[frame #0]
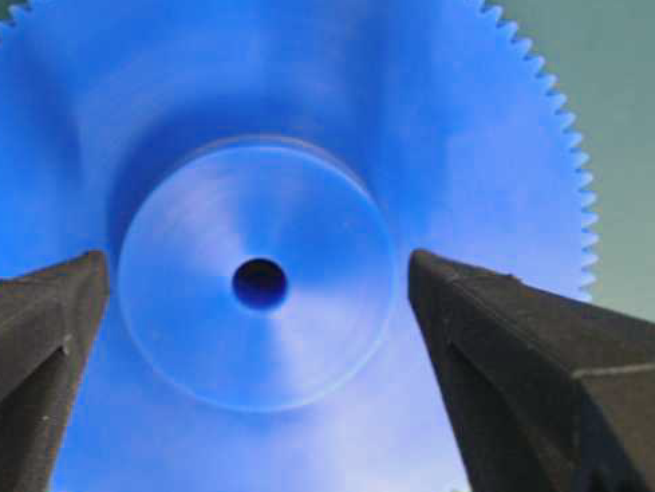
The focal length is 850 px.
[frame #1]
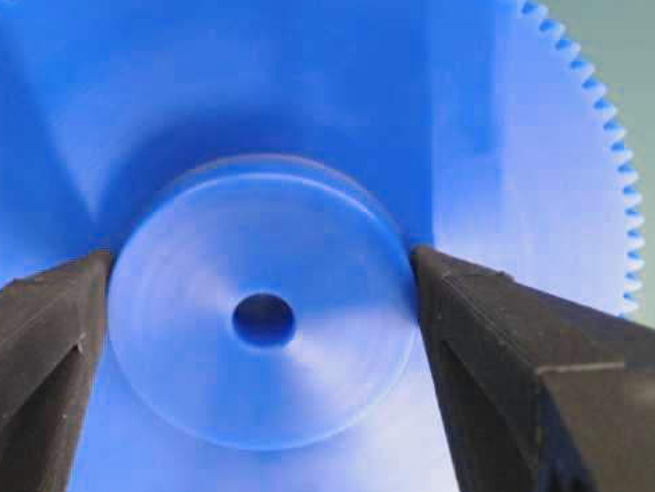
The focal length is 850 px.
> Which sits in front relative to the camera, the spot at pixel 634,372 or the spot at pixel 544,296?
The spot at pixel 634,372.
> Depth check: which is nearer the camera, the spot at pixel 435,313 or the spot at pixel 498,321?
The spot at pixel 498,321.
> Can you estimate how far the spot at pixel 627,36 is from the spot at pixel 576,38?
About 0.015 meters.
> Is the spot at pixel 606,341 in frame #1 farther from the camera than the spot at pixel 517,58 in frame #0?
No.
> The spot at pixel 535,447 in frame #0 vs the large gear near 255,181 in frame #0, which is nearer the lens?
The spot at pixel 535,447 in frame #0.
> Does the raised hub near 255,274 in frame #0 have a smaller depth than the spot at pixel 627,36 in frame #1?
Yes.
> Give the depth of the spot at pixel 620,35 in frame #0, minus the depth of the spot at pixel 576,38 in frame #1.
-0.045 meters.
